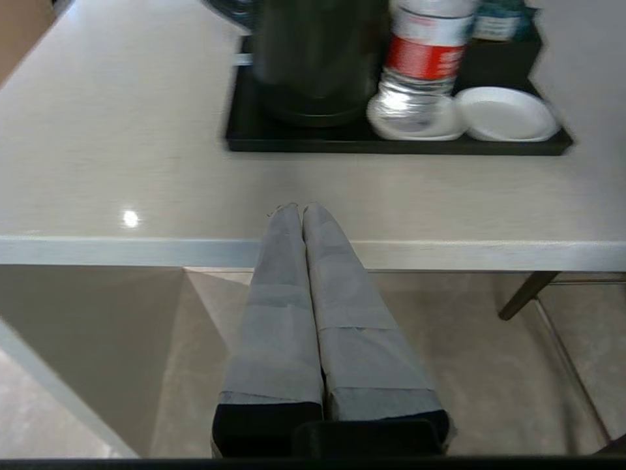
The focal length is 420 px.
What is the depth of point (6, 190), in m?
0.411
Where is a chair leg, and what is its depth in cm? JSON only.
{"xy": [514, 304], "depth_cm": 114.9}
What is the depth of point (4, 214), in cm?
38.8
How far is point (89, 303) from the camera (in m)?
0.720
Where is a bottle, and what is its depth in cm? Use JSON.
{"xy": [433, 21], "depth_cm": 36.1}
